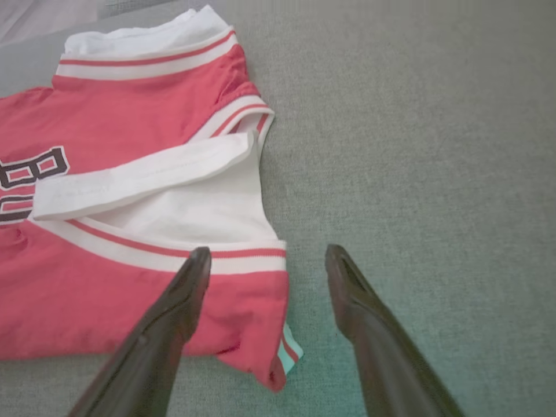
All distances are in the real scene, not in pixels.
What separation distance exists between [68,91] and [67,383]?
22.0 centimetres

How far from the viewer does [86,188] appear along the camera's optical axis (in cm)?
15.9

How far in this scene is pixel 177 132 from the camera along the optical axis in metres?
0.20

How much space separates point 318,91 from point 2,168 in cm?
23.9

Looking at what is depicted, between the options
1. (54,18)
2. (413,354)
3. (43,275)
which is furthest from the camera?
(54,18)

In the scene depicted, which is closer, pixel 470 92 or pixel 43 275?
pixel 43 275

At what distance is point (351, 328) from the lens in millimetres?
80

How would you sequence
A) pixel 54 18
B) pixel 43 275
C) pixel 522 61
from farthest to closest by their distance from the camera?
1. pixel 54 18
2. pixel 522 61
3. pixel 43 275

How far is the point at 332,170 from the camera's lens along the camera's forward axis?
17.6 cm

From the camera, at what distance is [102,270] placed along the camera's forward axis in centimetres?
14.4

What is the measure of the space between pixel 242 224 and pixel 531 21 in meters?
0.30

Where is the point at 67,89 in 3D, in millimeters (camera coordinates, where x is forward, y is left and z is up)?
(230, 173, 99)

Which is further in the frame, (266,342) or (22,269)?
(22,269)

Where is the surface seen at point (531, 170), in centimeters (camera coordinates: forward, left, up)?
(16.8, -14.5, 2.2)

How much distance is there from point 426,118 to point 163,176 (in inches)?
6.63

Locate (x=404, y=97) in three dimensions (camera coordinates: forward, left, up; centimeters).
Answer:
(20.2, -8.5, 7.5)

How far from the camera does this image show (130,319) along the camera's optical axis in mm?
133

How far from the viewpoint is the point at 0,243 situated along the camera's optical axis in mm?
158

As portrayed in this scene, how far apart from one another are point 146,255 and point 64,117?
15.8 cm

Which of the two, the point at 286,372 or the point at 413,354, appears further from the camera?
the point at 286,372

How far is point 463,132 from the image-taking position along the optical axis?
0.18m

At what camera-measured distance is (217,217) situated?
152 mm

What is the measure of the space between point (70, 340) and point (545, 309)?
9.16 inches
